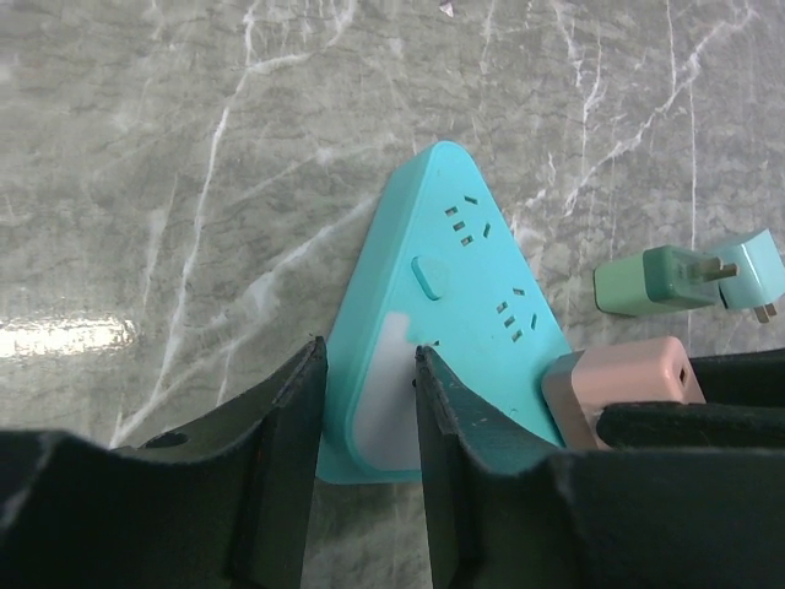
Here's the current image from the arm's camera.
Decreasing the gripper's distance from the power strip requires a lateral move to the right.
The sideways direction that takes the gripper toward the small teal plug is right.
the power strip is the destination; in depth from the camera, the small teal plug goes closer
